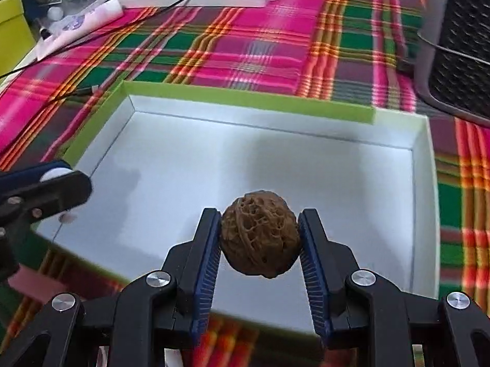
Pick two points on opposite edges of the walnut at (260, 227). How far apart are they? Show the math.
Real size ≈ 3.0 cm
Edge pixels: (260, 190), (260, 274)
Size in pixels = 274 - 190 = 84 px
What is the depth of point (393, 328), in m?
0.057
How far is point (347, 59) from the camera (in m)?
0.300
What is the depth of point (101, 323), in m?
0.063
